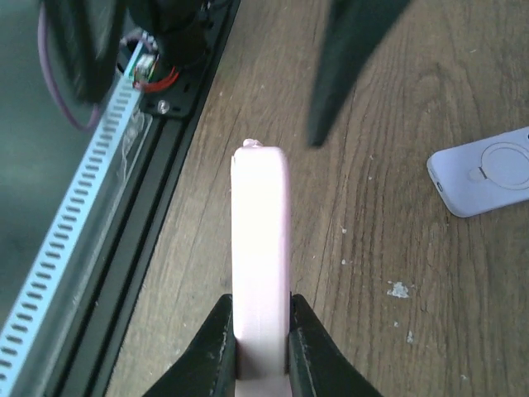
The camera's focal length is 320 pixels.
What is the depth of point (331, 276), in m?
0.326
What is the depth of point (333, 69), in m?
0.095
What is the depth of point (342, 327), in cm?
30.7
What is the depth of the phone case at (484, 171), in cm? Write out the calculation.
Actual size: about 7.7 cm
Edge pixels: (476, 141), (495, 208)
Size in the image = sqrt((495 - 476)^2 + (208 - 141)^2) = 70 px
Distance from the camera = focal length * actual size / size in the image = 320 * 7.7 / 70 = 35.2 cm
